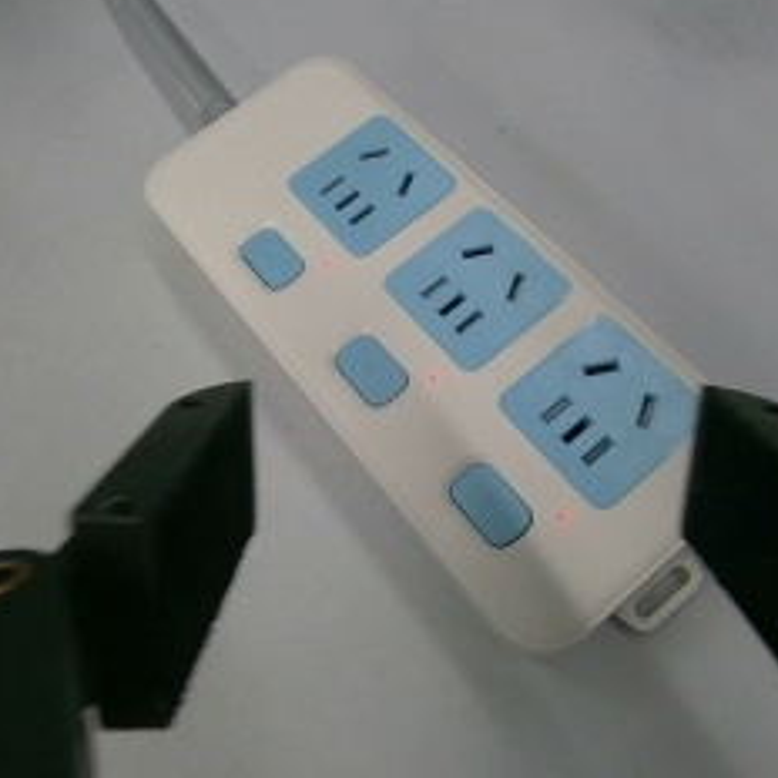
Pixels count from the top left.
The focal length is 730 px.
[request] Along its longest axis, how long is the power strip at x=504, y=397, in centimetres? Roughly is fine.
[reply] 17 cm
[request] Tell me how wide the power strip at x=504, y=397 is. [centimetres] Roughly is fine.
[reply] 7 cm
